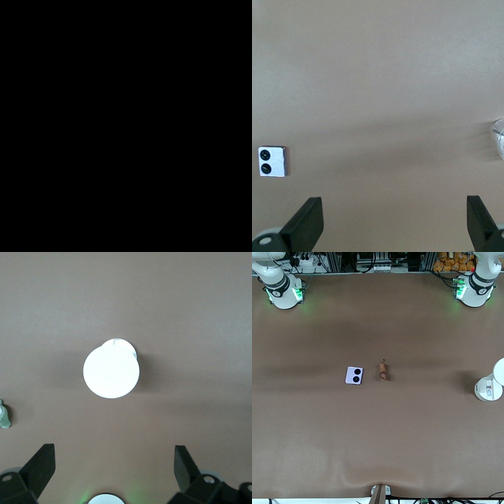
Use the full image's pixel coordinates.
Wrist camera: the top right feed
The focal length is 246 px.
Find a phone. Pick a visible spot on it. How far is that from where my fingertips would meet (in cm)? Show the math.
Where the fingertips would meet: at (395, 200), depth ≈ 16.4 cm
Phone: at (272, 161), depth ≈ 68.8 cm
Ahead = object depth - fingertip depth = 68.8 - 16.4 = 52.4 cm
Right of the fingertips ≈ -38.1 cm
Down from the fingertips ≈ 8.3 cm
Distance = sqrt(ahead^2 + right^2 + down^2) = sqrt(52.4^2 + (-38.1)^2 + 8.3^2) = 65.3 cm
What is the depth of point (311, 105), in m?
0.670
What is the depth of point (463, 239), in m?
0.665
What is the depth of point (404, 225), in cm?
68.0
